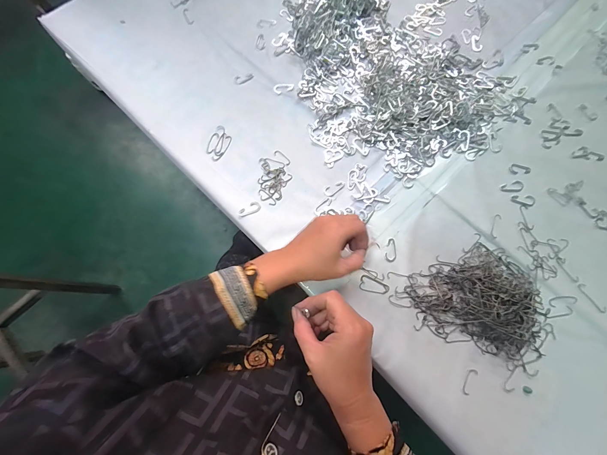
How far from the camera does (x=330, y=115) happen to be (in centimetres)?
48.2

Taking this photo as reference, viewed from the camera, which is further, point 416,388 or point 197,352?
point 416,388

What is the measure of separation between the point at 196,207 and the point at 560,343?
1.340 meters

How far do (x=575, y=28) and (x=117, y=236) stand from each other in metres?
1.648

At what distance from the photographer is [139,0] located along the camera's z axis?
581 mm

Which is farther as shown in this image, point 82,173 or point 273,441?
point 82,173

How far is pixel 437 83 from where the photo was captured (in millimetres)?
494

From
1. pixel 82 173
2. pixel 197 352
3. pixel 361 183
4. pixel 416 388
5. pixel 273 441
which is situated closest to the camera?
pixel 273 441

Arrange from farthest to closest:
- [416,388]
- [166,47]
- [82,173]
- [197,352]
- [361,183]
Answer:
[82,173] → [166,47] → [361,183] → [416,388] → [197,352]

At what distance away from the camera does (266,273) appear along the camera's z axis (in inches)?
12.06

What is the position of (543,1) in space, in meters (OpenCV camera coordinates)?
(0.512, -0.482, 0.568)

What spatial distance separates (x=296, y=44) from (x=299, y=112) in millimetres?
153

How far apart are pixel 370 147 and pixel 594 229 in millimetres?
376

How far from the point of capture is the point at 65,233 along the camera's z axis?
1.292 metres

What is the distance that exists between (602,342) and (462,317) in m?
0.200

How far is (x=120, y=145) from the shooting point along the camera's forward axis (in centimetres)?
137.5

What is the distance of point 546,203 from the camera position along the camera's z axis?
1.426 ft

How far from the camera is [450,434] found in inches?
13.49

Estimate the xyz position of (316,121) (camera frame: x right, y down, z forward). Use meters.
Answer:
(0.023, -0.192, 0.481)

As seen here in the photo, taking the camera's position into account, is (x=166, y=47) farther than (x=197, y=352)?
Yes

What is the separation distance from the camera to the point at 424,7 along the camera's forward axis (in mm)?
564

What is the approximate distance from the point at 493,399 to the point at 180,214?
1324 millimetres

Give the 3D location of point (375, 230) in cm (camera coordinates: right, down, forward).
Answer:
(11.5, 0.5, 42.3)
